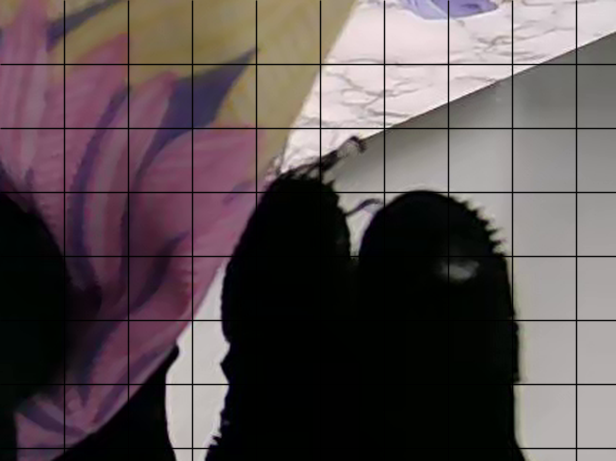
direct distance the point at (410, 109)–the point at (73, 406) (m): 0.496
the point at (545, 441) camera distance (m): 0.522
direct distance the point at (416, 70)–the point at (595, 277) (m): 0.167
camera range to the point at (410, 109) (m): 0.583
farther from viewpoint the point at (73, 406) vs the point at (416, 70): point at (416, 70)
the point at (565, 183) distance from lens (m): 0.561
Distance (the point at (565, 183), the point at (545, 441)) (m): 0.165
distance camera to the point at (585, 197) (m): 0.550
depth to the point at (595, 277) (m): 0.533
